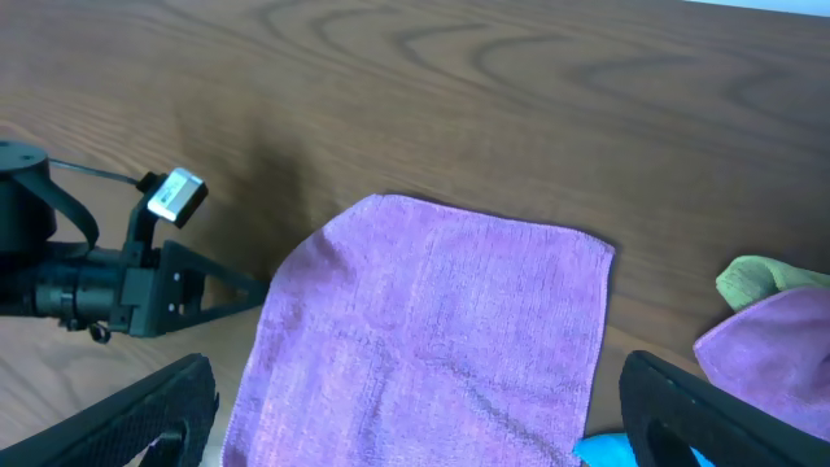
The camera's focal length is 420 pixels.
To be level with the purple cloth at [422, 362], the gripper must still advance 21 cm.
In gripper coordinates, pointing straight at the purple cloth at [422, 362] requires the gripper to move down.
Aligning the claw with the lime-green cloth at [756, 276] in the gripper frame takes 26 cm to the right and 9 cm down.
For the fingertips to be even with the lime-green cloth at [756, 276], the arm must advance 20 cm.
